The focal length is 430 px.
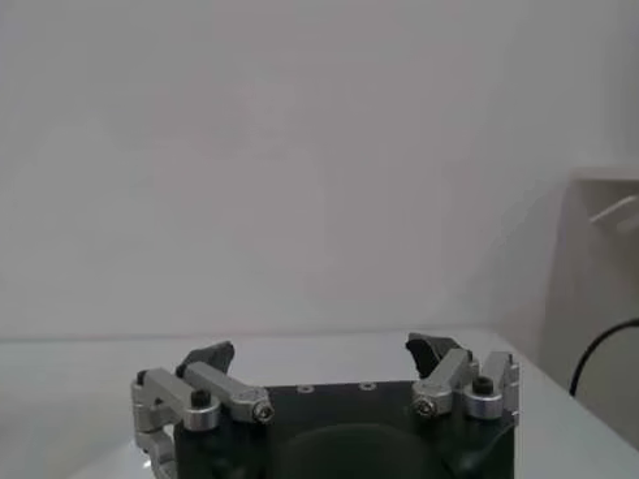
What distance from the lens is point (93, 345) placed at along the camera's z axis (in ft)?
1.882

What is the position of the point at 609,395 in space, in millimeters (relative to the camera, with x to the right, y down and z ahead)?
(383, 206, 576)

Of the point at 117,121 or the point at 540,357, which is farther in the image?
the point at 540,357

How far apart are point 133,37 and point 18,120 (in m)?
0.184

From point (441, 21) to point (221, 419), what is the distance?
552 millimetres

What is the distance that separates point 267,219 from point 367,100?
0.658 feet

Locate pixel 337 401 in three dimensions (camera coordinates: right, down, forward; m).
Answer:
(0.006, 0.058, 0.153)

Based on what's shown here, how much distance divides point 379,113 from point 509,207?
0.713 ft

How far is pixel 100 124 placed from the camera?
1.767 ft

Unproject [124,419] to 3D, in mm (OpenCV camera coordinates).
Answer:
(-182, 168, 386)

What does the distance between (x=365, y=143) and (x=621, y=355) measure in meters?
0.426

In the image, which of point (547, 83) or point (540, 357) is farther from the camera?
point (540, 357)

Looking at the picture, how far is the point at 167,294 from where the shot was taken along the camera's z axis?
23.06 inches

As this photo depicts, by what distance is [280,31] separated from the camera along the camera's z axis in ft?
1.749

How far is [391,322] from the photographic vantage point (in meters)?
0.611

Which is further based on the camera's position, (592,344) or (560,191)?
(560,191)

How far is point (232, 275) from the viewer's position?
58.6 cm

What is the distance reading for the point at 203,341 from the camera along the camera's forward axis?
57.7 cm

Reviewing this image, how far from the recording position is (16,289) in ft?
1.867

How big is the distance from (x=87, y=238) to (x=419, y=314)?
47.0cm

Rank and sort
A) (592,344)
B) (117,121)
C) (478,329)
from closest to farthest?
(592,344) → (117,121) → (478,329)

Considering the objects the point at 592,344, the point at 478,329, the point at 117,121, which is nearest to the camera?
the point at 592,344

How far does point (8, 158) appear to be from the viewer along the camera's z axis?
538mm
